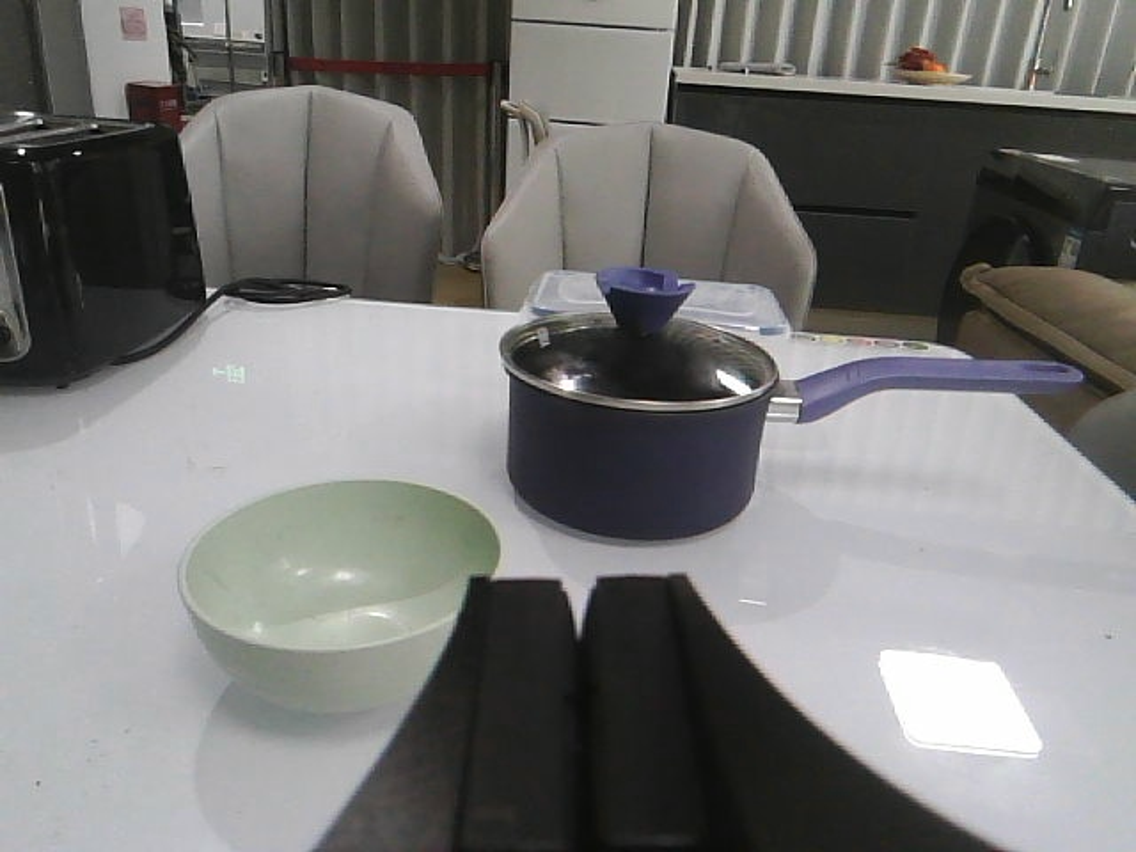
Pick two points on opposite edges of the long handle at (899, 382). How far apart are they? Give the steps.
True span ~ 15.6 cm
Opposite edges: (800, 395), (1062, 363)
Span in the image = sqrt((1062 - 800)**2 + (395 - 363)**2) = 264 px
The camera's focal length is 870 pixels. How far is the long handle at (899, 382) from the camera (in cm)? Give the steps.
Depth = focal length * true span / span in the image = 870 * 15.6 / 264 = 51.4 cm
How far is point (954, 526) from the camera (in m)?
0.55
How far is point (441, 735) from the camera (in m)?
0.08
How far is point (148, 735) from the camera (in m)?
0.35
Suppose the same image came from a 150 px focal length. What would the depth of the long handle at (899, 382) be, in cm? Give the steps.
Depth = focal length * true span / span in the image = 150 * 15.6 / 264 = 8.9 cm
